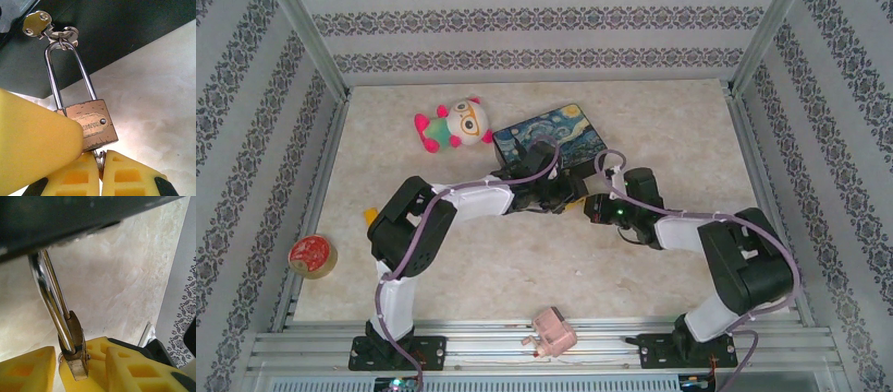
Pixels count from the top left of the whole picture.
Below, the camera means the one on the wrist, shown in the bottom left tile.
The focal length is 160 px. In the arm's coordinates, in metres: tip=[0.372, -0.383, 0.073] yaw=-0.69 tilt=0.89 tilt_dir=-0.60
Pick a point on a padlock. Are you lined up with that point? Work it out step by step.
Padlock: at (75, 335)
Spot straight below the gripper: (26, 322)
Offset right in the picture ≈ -0.006 m (measured in the arm's xy plane; from this camera angle, the point appears right of the landing spot)
Offset up in the picture ≈ 0.016 m (measured in the arm's xy plane; from this camera angle, the point appears below the landing spot)
Picture right, in the arm's axes = (cos(yaw), sin(yaw)) = (cos(-0.69), sin(-0.69)) = (0.771, -0.637)
Picture up, in the arm's axes = (-sin(yaw), cos(yaw)) = (0.637, 0.771)
Move = offset right · picture right + offset up · picture up = -0.006 · (0.771, -0.637) + 0.016 · (0.637, 0.771) = (0.006, 0.016) m
Goal = tip + move = (0.372, -0.383) + (0.006, 0.016) = (0.378, -0.367) m
Distance to move = √(0.006² + 0.016²) = 0.017 m
Lined up (within 0.02 m)? 0.017 < 0.02, so yes
